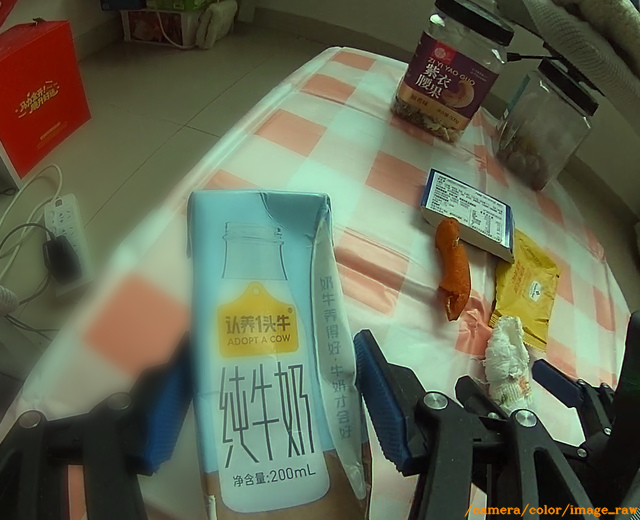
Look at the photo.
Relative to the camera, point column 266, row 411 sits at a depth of 89 millimetres.
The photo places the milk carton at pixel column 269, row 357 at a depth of 97 millimetres.
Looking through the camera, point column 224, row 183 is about 246 millimetres away.
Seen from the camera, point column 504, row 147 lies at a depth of 366 millimetres.
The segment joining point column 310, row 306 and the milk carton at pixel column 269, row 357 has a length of 22 millimetres.
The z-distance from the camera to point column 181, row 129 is 655 millimetres.
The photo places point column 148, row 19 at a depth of 787 millimetres.
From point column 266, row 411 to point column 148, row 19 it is 1267 millimetres.
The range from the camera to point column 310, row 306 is 108 millimetres.
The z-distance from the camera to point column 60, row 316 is 382 millimetres.
